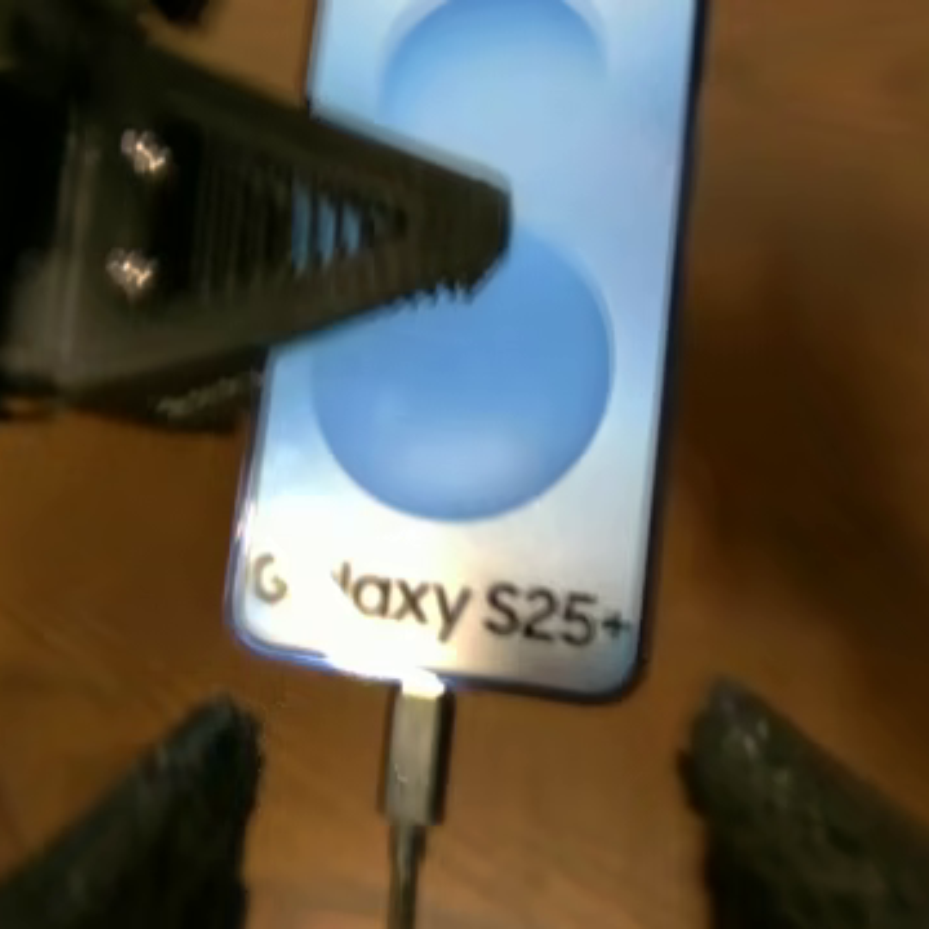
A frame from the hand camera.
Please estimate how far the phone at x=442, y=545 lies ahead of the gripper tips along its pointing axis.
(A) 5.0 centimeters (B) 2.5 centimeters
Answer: A
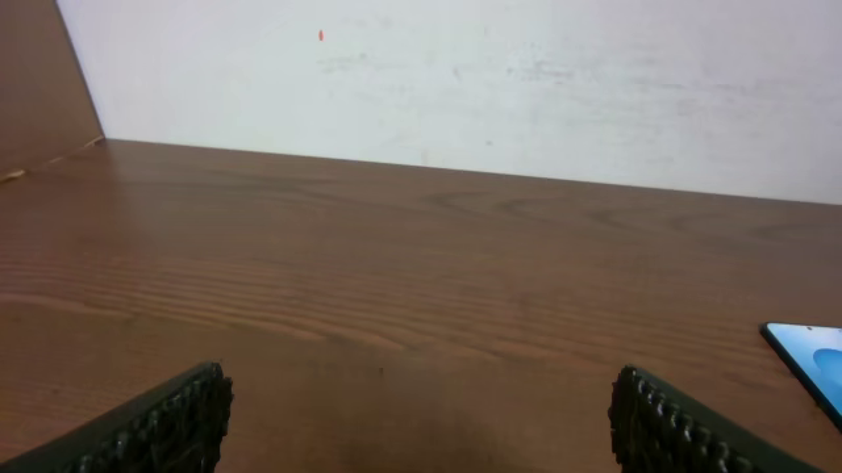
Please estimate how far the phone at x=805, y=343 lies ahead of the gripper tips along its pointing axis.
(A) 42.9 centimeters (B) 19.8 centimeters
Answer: B
